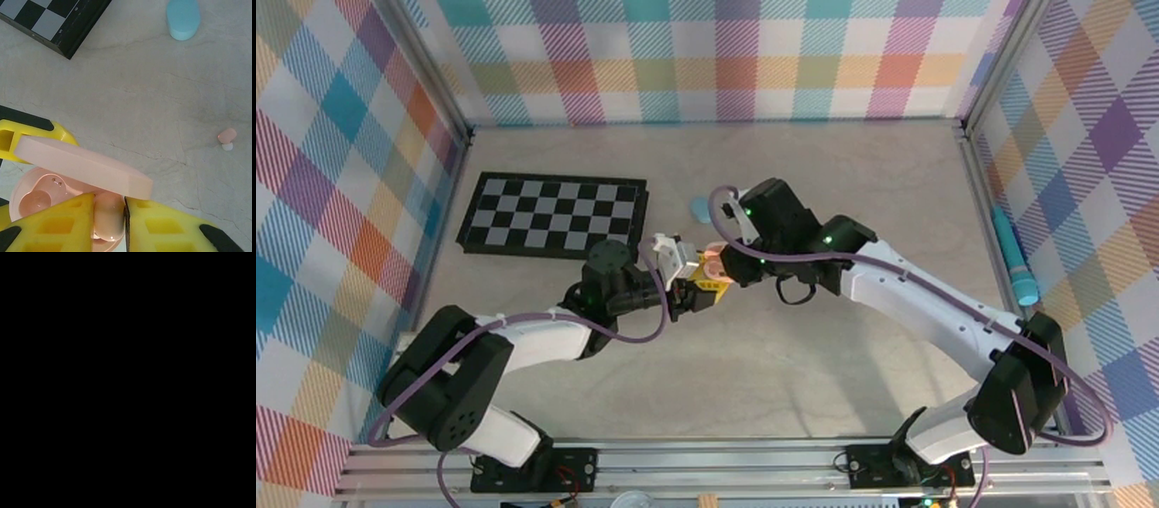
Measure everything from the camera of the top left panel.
To reach the light blue case at <183, 17>, the hand has to go right.
The forward distance from the fingertips along the tool axis to the light blue case at <183, 17> is 0.24 m.
From the viewpoint of this photo, the pink earbud at <108, 221> is 0.08 m away.
